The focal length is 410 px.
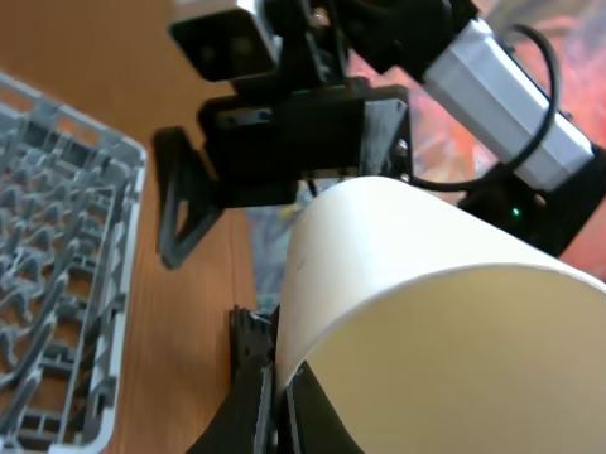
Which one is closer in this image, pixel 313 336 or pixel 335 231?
pixel 313 336

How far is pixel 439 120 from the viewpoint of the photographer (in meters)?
0.994

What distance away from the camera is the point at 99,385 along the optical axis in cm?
33.5

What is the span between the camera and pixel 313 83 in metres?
0.225

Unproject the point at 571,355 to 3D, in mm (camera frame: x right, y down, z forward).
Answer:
(63, 30, 100)

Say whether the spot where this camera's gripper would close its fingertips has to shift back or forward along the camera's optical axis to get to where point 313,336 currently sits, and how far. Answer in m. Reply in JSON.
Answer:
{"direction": "back", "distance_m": 0.019}

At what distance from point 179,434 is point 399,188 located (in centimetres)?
43.0

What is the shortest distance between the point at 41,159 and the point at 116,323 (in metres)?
0.355

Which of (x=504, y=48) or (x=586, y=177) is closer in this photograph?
(x=504, y=48)

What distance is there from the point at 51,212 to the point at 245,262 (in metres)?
0.361

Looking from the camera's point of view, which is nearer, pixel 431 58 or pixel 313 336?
pixel 313 336

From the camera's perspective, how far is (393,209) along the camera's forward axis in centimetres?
10.9

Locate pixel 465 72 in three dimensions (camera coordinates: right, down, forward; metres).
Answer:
(0.115, -0.110, 0.299)

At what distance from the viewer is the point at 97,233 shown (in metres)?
0.552

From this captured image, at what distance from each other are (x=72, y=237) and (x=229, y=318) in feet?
0.845

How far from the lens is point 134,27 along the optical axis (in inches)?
29.07

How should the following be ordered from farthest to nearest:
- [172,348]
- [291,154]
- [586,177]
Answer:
[172,348]
[586,177]
[291,154]

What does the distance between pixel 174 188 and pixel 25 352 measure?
11.24 inches

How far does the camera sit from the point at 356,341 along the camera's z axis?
13.3cm

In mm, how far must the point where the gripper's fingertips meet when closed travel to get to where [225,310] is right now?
574

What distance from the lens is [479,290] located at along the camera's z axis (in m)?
0.119

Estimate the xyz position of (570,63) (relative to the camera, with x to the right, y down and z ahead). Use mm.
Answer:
(625, -384, 996)

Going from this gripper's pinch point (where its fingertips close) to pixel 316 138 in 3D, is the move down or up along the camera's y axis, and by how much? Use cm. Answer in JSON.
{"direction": "up", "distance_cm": 8.3}

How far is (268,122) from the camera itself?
229 mm

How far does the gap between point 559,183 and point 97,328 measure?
1.496ft

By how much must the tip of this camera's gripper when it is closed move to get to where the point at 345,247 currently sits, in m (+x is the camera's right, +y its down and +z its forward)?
(0.017, -0.029, 0.001)

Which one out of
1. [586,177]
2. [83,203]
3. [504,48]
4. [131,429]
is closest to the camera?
[504,48]
